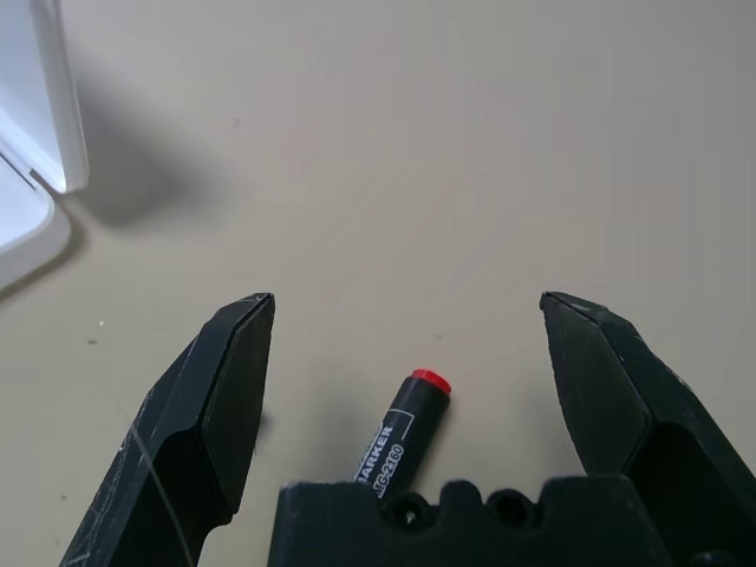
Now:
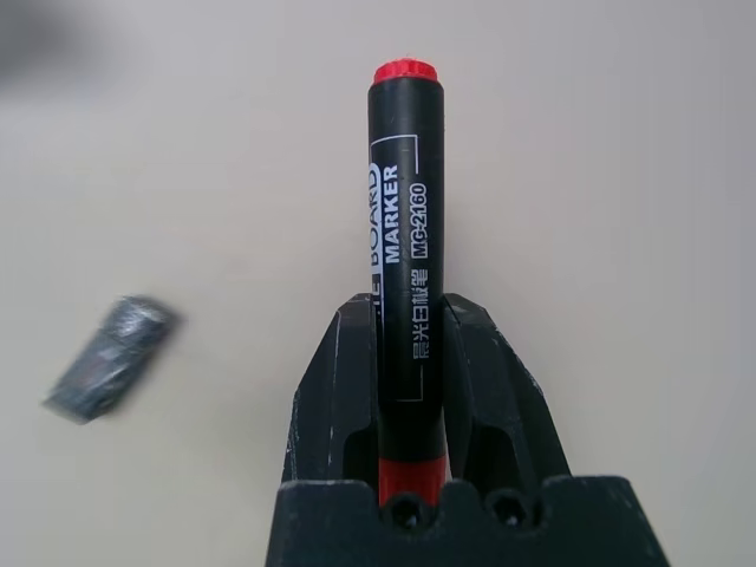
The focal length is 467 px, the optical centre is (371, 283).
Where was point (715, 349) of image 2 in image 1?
out of view
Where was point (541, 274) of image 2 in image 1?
hidden
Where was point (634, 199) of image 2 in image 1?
[732, 297]
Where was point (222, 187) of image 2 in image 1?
[304, 304]
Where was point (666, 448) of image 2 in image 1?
out of view
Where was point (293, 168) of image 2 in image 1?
[370, 285]
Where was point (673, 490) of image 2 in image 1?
out of view
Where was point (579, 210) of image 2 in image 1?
[672, 311]
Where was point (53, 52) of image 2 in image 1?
[168, 206]
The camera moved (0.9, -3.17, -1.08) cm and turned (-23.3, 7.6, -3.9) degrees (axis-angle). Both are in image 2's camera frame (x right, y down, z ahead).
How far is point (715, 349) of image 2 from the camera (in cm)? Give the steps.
Match in image 1: out of view, so can't triangulate
Depth by eye: about 24.2 cm
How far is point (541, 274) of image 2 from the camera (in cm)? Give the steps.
Match in image 1: hidden, so can't triangulate
Depth by eye: about 22.0 cm
